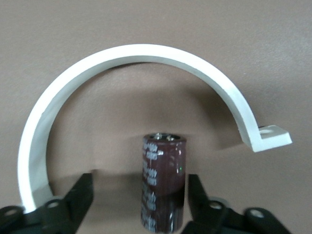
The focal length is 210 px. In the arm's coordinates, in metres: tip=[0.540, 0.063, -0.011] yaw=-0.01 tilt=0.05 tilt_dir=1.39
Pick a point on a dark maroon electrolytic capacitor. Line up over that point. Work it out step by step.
Dark maroon electrolytic capacitor: at (163, 181)
Going straight down, the gripper lands at: (140, 188)
Offset right in the picture ≈ 0.017 m
Offset up in the picture ≈ 0.020 m
Picture right, in the arm's axes = (cos(yaw), sin(yaw)) = (cos(-0.01), sin(-0.01)) = (1.000, -0.010)
Picture up, in the arm's axes = (-sin(yaw), cos(yaw)) = (0.010, 1.000)
Move = offset right × picture right + offset up × picture up = 0.017 × (1.000, -0.010) + 0.020 × (0.010, 1.000) = (0.017, 0.020) m
Target = tip + move = (0.540, 0.063) + (0.017, 0.020) = (0.557, 0.083) m
Distance to move = √(0.017² + 0.020²) = 0.026 m
Already lined up (within 0.02 m)? 0.026 ≥ 0.02, so no
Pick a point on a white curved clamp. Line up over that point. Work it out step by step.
White curved clamp: at (140, 56)
Going straight down, the gripper lands at: (140, 188)
Offset right in the picture ≈ 0.003 m
Offset up in the picture ≈ 0.097 m
Picture right, in the arm's axes = (cos(yaw), sin(yaw)) = (cos(-0.01), sin(-0.01)) = (1.000, -0.010)
Picture up, in the arm's axes = (-sin(yaw), cos(yaw)) = (0.010, 1.000)
Move = offset right × picture right + offset up × picture up = 0.003 × (1.000, -0.010) + 0.097 × (0.010, 1.000) = (0.004, 0.097) m
Target = tip + move = (0.540, 0.063) + (0.004, 0.097) = (0.544, 0.160) m
Distance to move = √(0.004² + 0.097²) = 0.097 m
Already lined up (within 0.02 m)? 0.097 ≥ 0.02, so no
